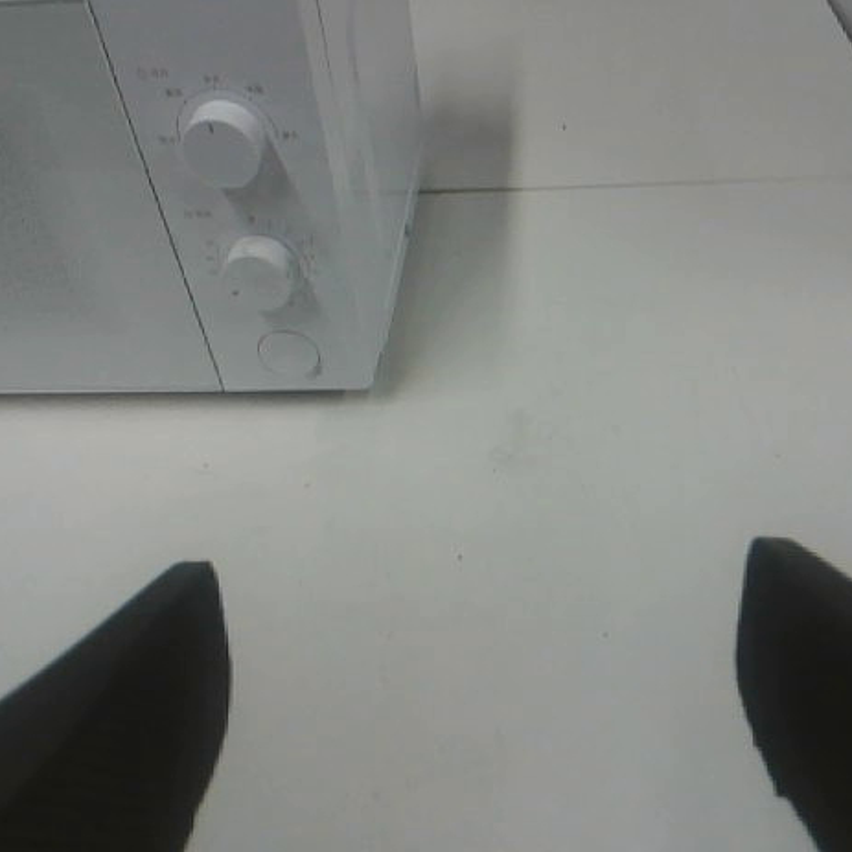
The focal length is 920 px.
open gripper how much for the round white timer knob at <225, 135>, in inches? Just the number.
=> 1.5
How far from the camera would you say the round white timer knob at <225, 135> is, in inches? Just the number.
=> 16.7
